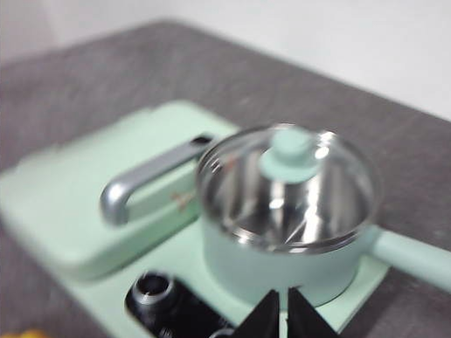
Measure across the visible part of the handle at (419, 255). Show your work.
Actual size ≈ 2.7 cm
Opposite edges: (412, 274), (424, 244)
Size in the image = √((424 − 412)² + (274 − 244)²) = 32 px
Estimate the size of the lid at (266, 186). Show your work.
Actual size ≈ 15.3 cm
Opposite edges: (197, 185), (379, 190)
Size in the image = √((379 − 197)² + (190 − 185)²) = 182 px
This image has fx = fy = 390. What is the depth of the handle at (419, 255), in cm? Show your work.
Distance = focal length × actual size ÷ size in the image = 390 × 2.7 ÷ 32 = 32.9 cm
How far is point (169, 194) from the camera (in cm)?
39.2
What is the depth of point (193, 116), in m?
0.505
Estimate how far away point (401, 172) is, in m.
0.599
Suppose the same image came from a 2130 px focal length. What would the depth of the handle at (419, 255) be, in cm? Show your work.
Distance = focal length × actual size ÷ size in the image = 2130 × 2.7 ÷ 32 = 179.7 cm
